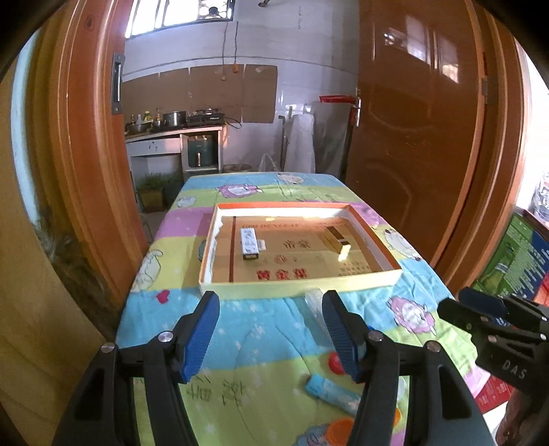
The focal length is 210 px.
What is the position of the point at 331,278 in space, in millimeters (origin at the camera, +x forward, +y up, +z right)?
(265, -51, 78)

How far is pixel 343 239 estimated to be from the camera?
14.18 inches

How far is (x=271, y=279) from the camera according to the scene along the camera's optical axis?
30.1 centimetres

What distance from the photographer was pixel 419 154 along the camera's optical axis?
59.0cm

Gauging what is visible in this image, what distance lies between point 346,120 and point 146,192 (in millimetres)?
1798

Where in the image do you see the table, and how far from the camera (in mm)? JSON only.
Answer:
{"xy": [261, 329], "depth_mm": 234}

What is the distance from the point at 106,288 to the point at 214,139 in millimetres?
1704

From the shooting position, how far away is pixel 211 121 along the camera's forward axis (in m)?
1.432

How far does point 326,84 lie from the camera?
176.5 centimetres

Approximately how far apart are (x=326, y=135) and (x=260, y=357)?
5.882ft

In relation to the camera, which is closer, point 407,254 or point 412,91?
point 407,254

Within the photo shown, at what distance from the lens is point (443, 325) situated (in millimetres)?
224

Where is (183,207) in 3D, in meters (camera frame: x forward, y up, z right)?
(0.479, 0.078, -0.216)

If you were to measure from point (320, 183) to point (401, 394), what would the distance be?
2.097 feet

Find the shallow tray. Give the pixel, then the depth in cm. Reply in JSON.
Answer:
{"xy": [302, 283], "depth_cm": 26.1}

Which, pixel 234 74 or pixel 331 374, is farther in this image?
pixel 234 74

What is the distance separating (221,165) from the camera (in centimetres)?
174.0

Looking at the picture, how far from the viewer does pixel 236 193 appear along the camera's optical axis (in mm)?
566

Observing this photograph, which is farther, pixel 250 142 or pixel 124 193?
pixel 250 142
